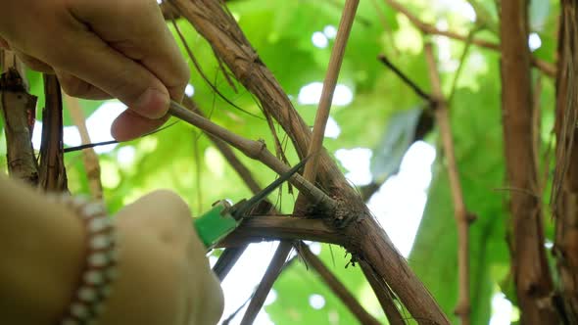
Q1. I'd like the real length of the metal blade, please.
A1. 5.9 cm.

